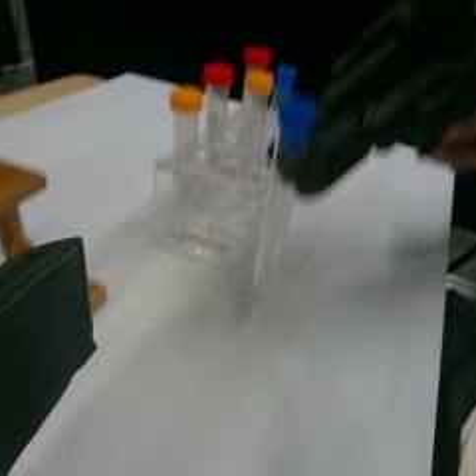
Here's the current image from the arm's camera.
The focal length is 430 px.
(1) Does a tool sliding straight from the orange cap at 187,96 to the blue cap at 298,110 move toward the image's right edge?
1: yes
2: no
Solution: 1: yes
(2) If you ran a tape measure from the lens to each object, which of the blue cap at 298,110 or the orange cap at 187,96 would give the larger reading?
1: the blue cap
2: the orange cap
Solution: 2: the orange cap
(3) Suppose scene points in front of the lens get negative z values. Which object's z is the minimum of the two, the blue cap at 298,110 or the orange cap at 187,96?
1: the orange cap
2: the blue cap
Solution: 1: the orange cap
